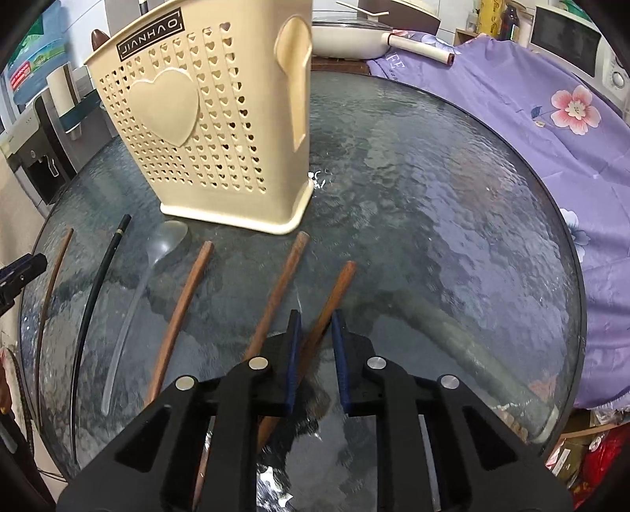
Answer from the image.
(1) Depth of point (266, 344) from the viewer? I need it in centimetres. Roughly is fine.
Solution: Estimated at 10 cm.
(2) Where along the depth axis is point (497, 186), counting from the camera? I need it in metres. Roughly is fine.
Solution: About 0.20 m from the camera.
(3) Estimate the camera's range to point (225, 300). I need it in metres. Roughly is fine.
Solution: It's about 0.14 m away.
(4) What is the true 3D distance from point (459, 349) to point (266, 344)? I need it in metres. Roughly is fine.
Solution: The distance is about 0.11 m.
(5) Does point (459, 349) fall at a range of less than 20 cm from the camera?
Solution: yes
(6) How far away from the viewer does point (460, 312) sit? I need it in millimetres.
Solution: 131 mm, roughly.
